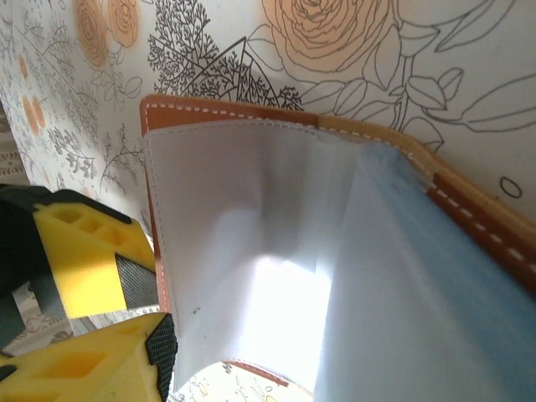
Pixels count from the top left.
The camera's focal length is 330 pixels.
<question>Report the distance the holder at [251, 251] lies ahead of the fingertips along the gripper's heading.</question>
<answer>0.019 m</answer>
<question>Determine the lateral and vertical displacement of the end effector required to align it with the holder at [251, 251] in the tool frame.</question>
<answer>0.007 m to the left, 0.012 m up</answer>
